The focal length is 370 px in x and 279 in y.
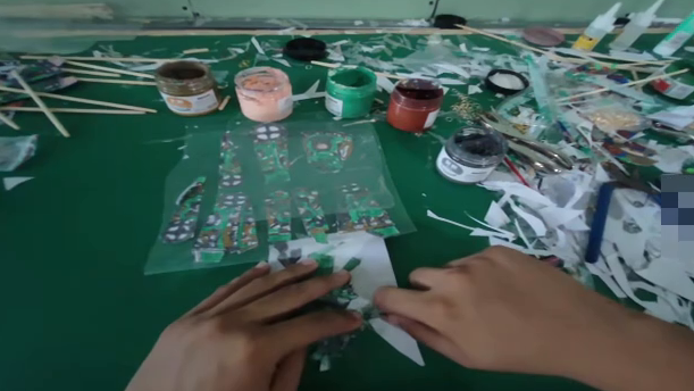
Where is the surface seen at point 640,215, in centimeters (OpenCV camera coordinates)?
(26.9, 2.5, 33.2)

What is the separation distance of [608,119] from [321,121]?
1.116ft

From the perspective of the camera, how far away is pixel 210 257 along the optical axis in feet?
0.91

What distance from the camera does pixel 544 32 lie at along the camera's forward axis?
553mm

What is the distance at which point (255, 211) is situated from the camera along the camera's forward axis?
0.31 meters

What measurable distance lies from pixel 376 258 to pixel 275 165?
0.14m

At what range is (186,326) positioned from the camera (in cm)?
22.1

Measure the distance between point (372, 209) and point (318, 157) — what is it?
8.9cm

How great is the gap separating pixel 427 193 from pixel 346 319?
0.15 meters

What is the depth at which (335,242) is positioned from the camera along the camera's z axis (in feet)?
0.94

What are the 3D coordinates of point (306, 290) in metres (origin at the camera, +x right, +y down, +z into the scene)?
(-0.025, 0.078, 0.248)

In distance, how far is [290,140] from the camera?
1.189 feet

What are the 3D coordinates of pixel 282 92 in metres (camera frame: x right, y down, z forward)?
(-0.064, -0.135, 0.353)

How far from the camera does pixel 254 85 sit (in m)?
0.38

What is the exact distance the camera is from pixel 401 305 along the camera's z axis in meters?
0.23

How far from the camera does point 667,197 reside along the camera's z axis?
34.6 centimetres

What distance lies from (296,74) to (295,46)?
7.8 centimetres
